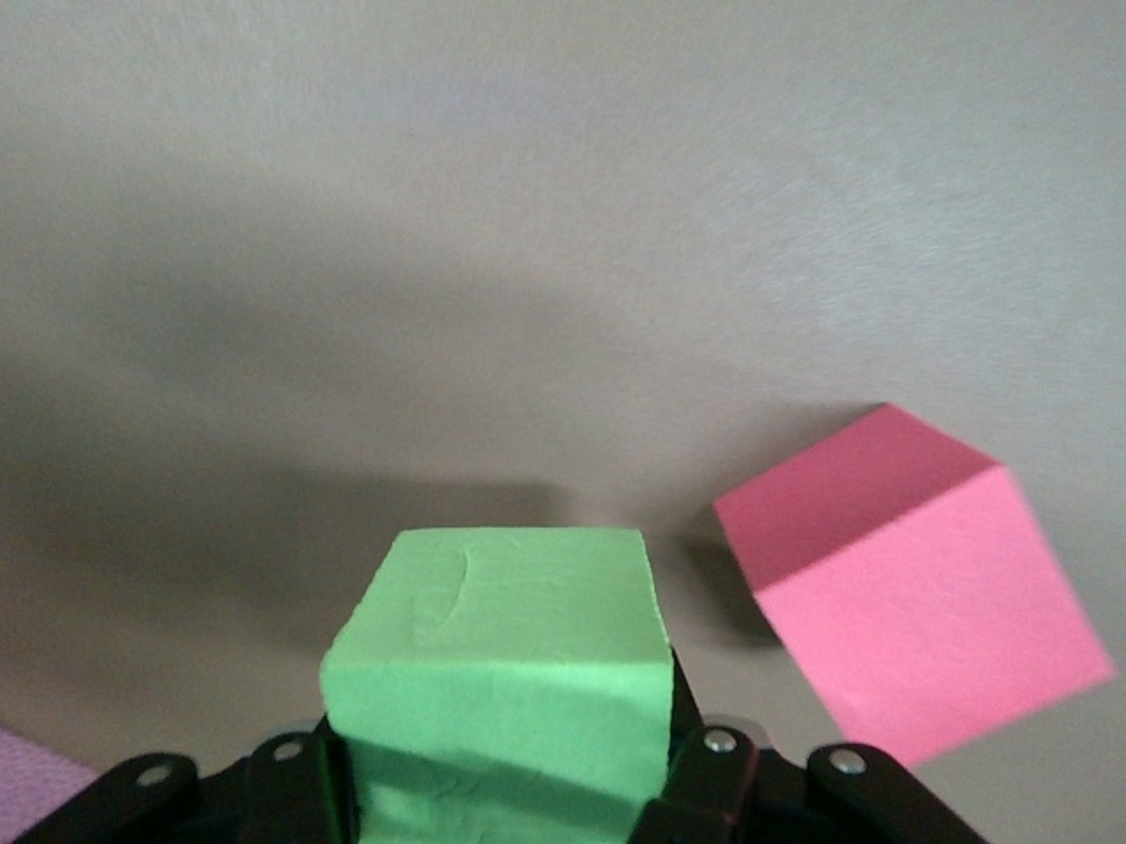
[request] Set the gripper width for the pink block at <898, 561>: how wide is it? I need it in inches.
[reply] 2.3 in
[request] Camera-wise, the pink block at <898, 561> or the green block at <498, 669>, which is closer?
[reply] the green block
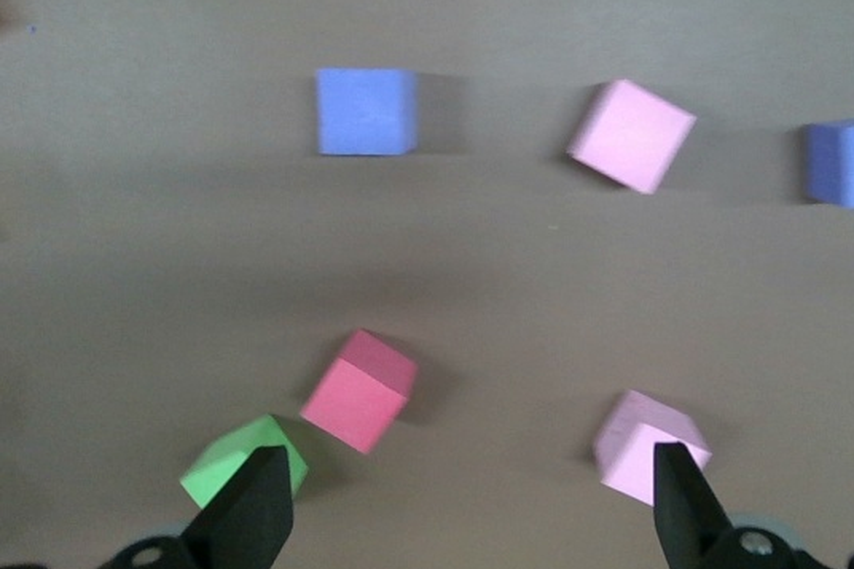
[request] Set the gripper width for the pink cube at <362, 391>: how wide is it? I need it in inches.
[reply] 2.4 in
